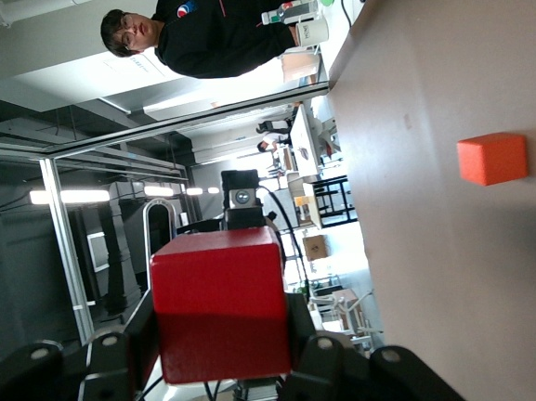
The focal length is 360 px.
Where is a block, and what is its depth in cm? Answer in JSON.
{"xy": [493, 159], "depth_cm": 40.5}
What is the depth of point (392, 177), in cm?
88.5
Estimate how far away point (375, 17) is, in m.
0.761
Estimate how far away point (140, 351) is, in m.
0.121
